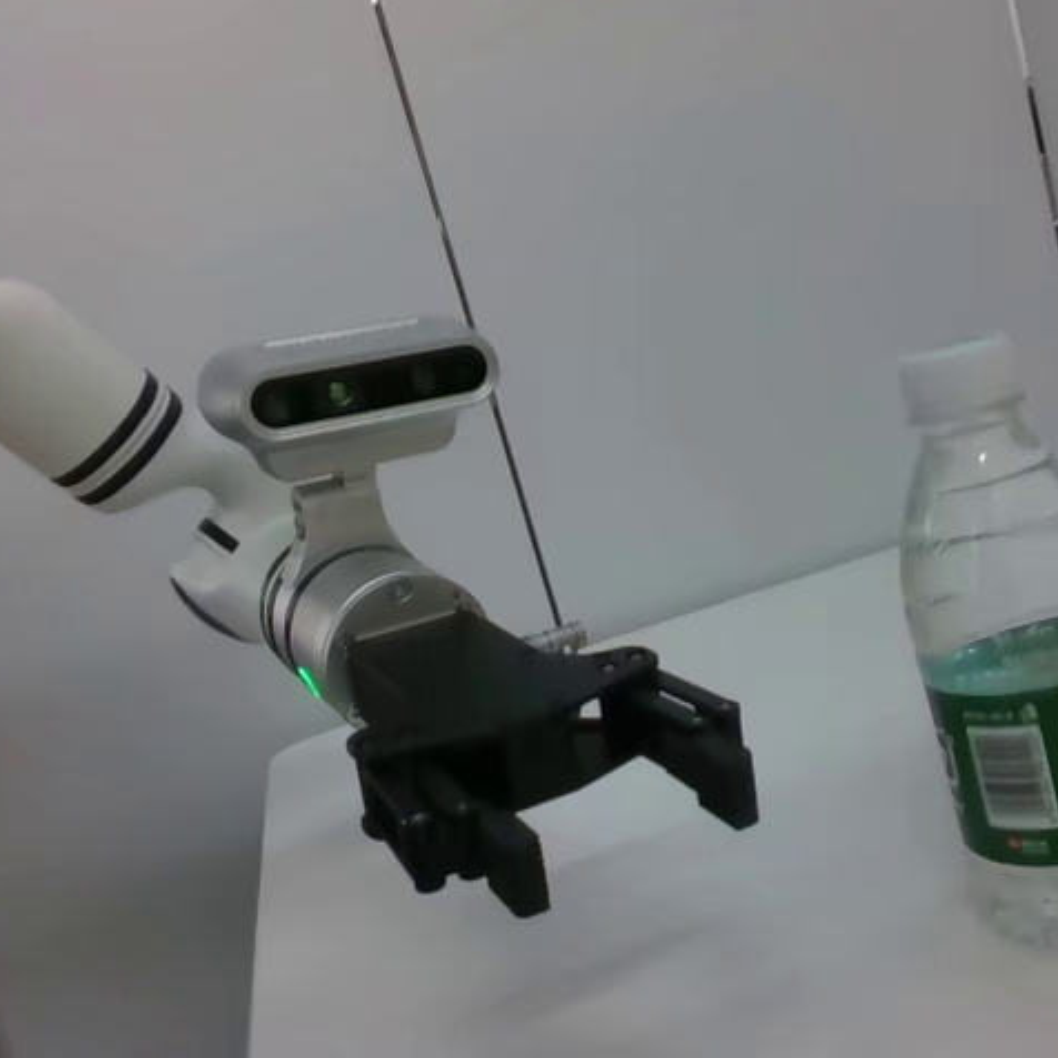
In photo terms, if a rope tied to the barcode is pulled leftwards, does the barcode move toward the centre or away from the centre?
toward the centre
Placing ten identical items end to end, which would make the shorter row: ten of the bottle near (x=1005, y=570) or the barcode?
the barcode
